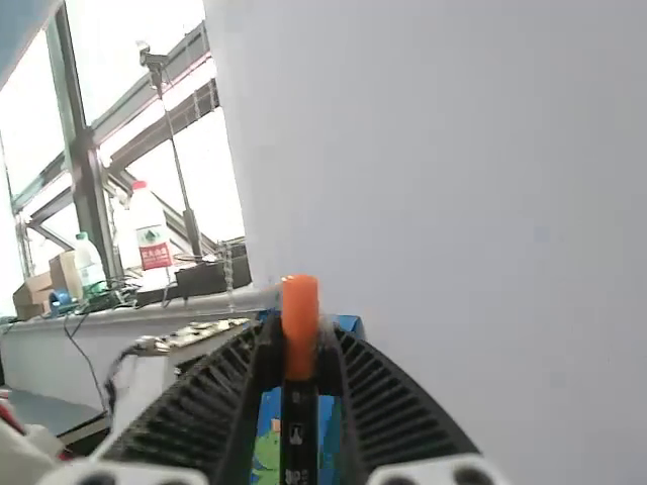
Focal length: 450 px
(1) Would you say the point at (537, 143) lies more than 25 cm from where the camera is?
Solution: Yes
(2) need distance the point at (456, 360) to the point at (622, 454)
Give it in cm.
Solution: 15.9 cm
(3) Looking at this photo, is the point at (622, 454) or the point at (363, 277) farther from where the picture was taken?
Solution: The point at (363, 277)
(4) Checking: how far is the point at (428, 135) from my camera right now (cm)?
Solution: 47.7 cm
